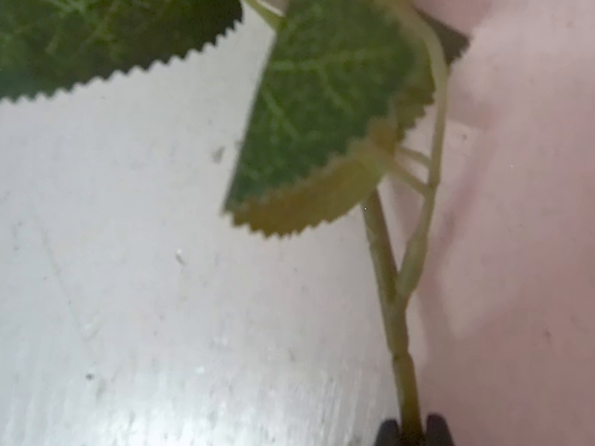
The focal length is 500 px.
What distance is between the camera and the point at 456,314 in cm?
9.9

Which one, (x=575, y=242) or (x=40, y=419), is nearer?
(x=575, y=242)

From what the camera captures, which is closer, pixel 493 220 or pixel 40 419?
pixel 493 220

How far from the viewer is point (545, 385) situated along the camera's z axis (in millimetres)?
95

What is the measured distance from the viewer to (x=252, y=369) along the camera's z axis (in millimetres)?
112

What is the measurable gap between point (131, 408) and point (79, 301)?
0.080 feet

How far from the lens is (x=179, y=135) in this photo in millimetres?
109

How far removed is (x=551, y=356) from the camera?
0.308 ft

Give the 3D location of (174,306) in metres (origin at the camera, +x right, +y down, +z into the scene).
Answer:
(-0.024, 0.016, 0.115)

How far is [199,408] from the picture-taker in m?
0.117

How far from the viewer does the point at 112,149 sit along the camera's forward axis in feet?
0.374

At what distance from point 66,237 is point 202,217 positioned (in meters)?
0.030

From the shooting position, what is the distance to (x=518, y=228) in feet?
0.303

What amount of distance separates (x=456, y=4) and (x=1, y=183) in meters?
0.103

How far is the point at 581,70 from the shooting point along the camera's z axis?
8.5 centimetres

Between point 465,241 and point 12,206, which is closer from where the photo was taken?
point 465,241

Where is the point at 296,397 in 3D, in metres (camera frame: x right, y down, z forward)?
(0.001, 0.034, 0.110)

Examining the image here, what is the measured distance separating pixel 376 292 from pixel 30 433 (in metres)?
0.082

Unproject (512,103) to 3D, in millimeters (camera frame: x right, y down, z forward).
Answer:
(42, -22, 89)

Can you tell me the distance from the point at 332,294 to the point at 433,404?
0.029 meters
